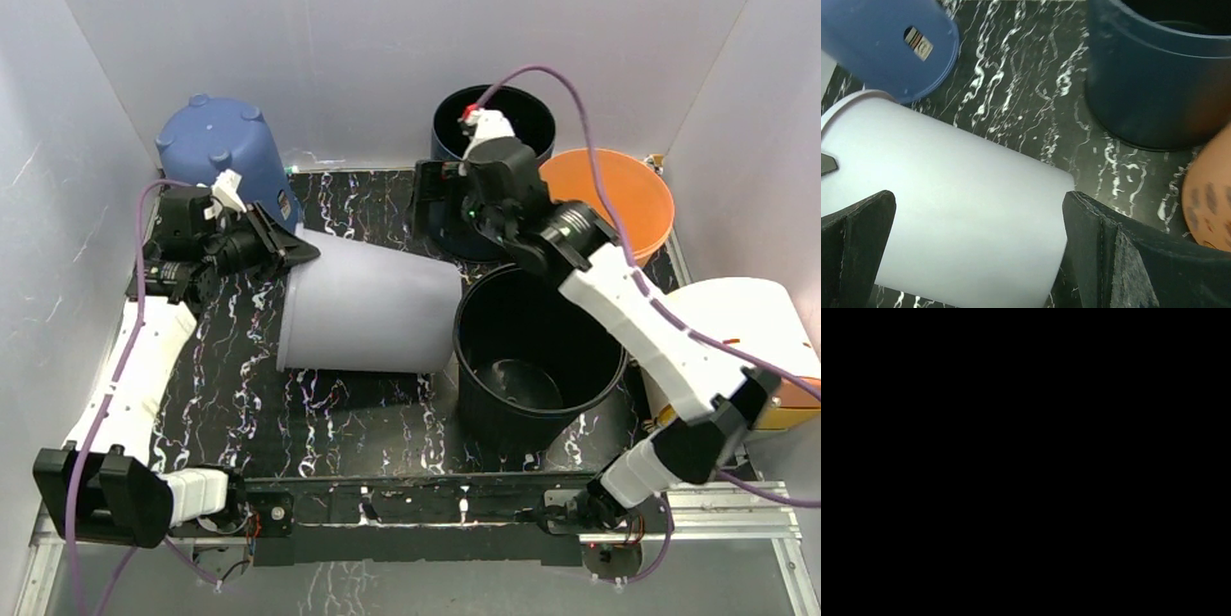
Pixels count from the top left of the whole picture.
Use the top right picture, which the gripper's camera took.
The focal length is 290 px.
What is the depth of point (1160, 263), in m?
0.07
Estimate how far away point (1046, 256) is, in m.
0.29
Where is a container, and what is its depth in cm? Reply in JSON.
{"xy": [938, 201], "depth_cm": 27.8}
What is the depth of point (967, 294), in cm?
29.7
